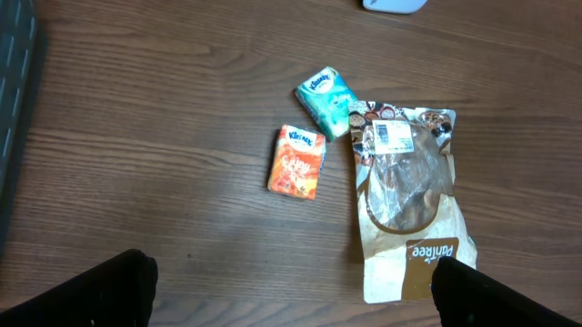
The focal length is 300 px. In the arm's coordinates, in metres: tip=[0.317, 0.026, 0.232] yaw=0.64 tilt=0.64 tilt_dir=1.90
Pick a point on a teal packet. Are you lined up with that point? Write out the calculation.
Teal packet: pixel (326, 96)
Where the gripper would land if lowered straight down: (242, 226)
Offset right in the picture: about 0.087 m
Offset up in the picture: about 0.147 m
Picture right, in the arm's axes = (cos(yaw), sin(yaw)) = (cos(0.64), sin(0.64)) = (0.802, 0.597)
Picture up, in the arm's axes = (-sin(yaw), cos(yaw)) = (-0.597, 0.802)
Move = offset right * picture right + offset up * picture up = 0.087 * (0.802, 0.597) + 0.147 * (-0.597, 0.802) = (-0.018, 0.170) m
Goal = tip + move = (0.317, 0.026) + (-0.018, 0.170) = (0.299, 0.196) m
Distance to move = sqrt((-0.018)^2 + 0.170^2) = 0.171 m
Lined up (within 0.02 m)? 0.171 >= 0.02, so no
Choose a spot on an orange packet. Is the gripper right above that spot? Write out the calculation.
Orange packet: pixel (300, 153)
Where the gripper would land if lowered straight down: (242, 226)
Offset right in the picture: about 0.057 m
Offset up in the picture: about 0.080 m
Picture right, in the arm's axes = (cos(yaw), sin(yaw)) = (cos(0.64), sin(0.64)) = (0.802, 0.597)
Picture up, in the arm's axes = (-sin(yaw), cos(yaw)) = (-0.597, 0.802)
Move = offset right * picture right + offset up * picture up = 0.057 * (0.802, 0.597) + 0.080 * (-0.597, 0.802) = (-0.002, 0.098) m
Goal = tip + move = (0.317, 0.026) + (-0.002, 0.098) = (0.315, 0.124) m
Distance to move = sqrt((-0.002)^2 + 0.098^2) = 0.098 m
Lined up (within 0.02 m)? 0.098 >= 0.02, so no
